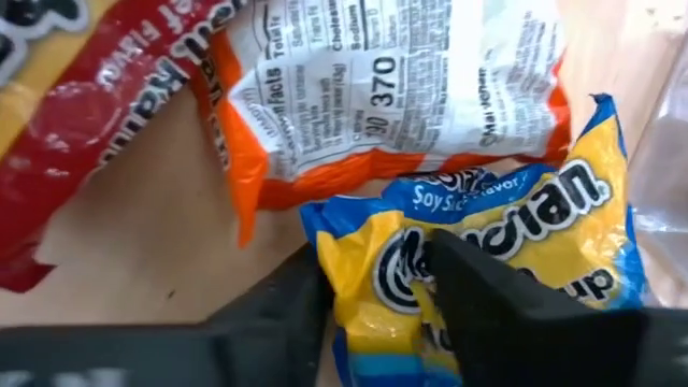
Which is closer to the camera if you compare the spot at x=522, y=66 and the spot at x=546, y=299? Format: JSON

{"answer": "spot at x=546, y=299"}

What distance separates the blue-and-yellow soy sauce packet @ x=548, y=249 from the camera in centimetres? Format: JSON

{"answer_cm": 9.1}

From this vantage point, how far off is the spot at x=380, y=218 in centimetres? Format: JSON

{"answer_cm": 8.7}

